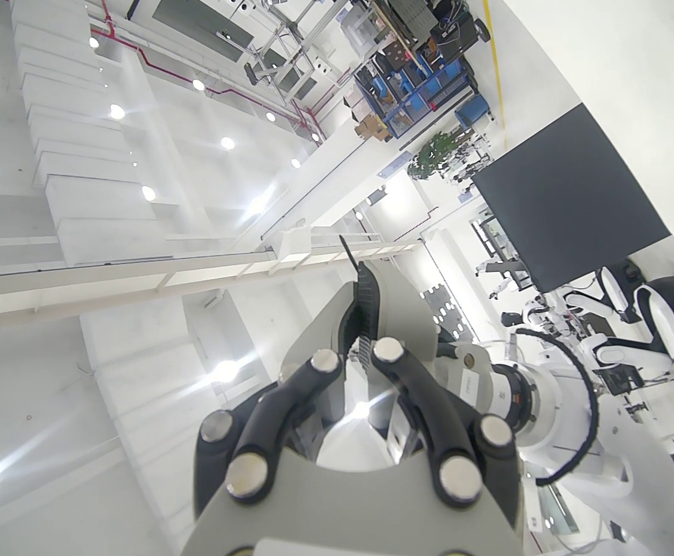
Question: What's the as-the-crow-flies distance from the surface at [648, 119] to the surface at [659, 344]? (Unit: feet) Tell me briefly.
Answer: The surface at [648, 119] and the surface at [659, 344] sit about 7.9ft from each other.

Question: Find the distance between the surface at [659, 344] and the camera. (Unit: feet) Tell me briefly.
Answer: The estimated depth of the surface at [659, 344] from the camera is 5.8ft.

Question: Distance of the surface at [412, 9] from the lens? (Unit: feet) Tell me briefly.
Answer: The surface at [412, 9] has a depth from the camera of 10.7ft.

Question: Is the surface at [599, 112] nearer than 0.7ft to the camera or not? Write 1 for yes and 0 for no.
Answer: 0

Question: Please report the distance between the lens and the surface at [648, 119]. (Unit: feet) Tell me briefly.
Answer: The distance from the camera to the surface at [648, 119] is 1.1ft.

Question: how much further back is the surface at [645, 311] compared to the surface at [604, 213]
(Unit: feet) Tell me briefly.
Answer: Relative to the surface at [604, 213], the surface at [645, 311] is further back by 2.1ft.

